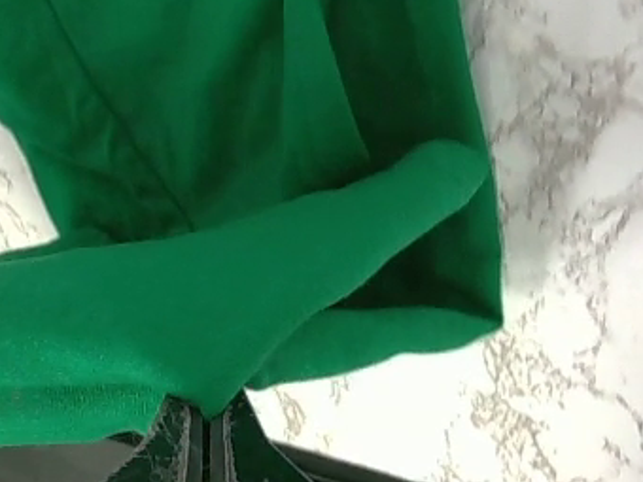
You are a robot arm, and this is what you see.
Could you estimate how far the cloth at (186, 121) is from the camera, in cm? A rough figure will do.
~29 centimeters
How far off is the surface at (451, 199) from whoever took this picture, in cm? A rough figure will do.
~23 centimeters
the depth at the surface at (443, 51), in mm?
~236 millimeters
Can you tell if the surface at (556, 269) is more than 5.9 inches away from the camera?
Yes
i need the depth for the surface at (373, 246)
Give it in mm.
~198 millimeters
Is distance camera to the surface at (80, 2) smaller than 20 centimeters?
No
